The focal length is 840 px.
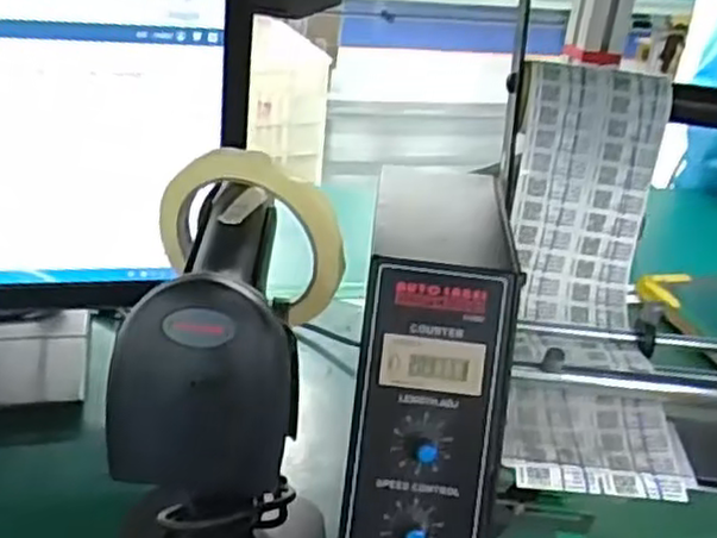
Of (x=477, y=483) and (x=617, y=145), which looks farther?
(x=617, y=145)

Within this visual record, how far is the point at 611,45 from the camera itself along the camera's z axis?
2.468 feet

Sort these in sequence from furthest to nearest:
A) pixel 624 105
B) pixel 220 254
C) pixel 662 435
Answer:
1. pixel 624 105
2. pixel 662 435
3. pixel 220 254

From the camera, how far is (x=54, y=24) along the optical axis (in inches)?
20.23

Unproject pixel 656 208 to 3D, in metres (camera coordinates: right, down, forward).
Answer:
(0.517, -0.104, 1.468)

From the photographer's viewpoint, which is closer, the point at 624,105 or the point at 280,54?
the point at 624,105

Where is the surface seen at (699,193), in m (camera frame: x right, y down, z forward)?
(0.553, -0.122, 1.375)

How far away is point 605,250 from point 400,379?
174 mm

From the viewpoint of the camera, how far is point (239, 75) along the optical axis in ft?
1.818

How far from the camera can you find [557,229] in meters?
0.487

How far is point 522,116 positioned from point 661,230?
3.500 ft

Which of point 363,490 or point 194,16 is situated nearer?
point 363,490

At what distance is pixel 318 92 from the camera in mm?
1474

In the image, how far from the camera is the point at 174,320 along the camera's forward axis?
0.305 metres

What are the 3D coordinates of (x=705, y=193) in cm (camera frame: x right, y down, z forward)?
(55.1, -12.0, 134.7)

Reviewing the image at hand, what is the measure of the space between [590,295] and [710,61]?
0.888m

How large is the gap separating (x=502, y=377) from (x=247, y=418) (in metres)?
0.138

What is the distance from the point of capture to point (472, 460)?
400mm

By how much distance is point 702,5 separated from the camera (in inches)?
89.85

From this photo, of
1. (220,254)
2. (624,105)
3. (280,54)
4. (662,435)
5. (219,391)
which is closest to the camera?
(219,391)

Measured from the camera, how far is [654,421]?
430 mm

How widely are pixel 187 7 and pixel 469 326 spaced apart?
27.5 cm

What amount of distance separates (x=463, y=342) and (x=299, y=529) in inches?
7.40
